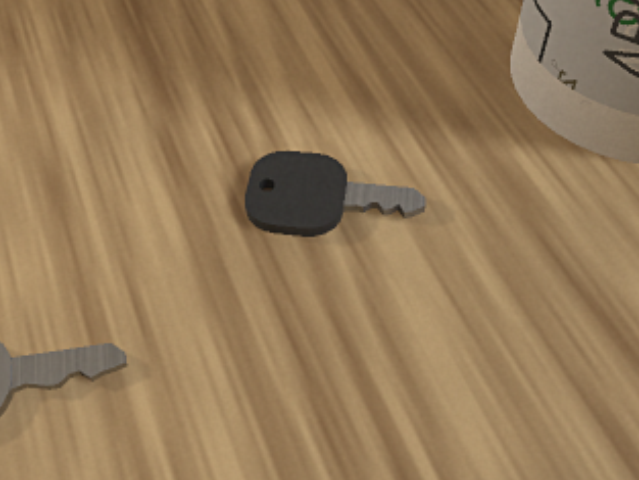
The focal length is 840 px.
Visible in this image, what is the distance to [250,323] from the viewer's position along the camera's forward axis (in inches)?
7.30

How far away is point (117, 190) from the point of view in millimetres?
208

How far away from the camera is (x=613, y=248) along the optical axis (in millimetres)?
198

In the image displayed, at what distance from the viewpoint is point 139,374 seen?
17.7cm

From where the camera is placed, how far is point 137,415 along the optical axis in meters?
0.172
